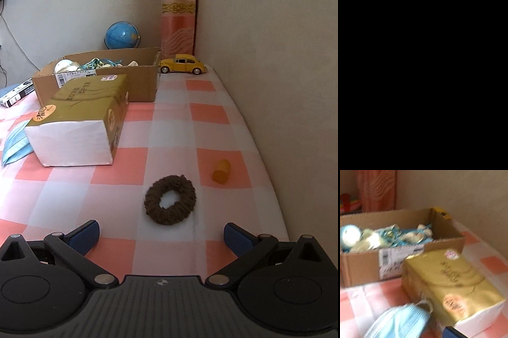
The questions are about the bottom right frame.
Camera-to-face mask at [398, 331] range, in inches? Round it. Just the number. -> 8
How far is it from the face mask at [398, 331] over to the cardboard box at [395, 262], in inches? Round it. Just the number. -> 5
Tell me the distance from the viewpoint to the spot at [474, 303]. Measure in inches. Round it. Just the number. -> 9
